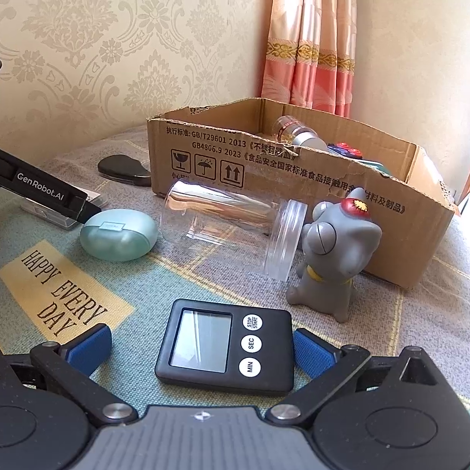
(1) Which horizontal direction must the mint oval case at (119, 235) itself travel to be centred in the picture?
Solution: right
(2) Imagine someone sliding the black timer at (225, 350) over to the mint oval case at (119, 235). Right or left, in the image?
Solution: left
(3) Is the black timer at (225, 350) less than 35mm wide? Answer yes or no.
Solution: no
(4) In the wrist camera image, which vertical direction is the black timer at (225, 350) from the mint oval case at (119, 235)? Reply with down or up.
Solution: down
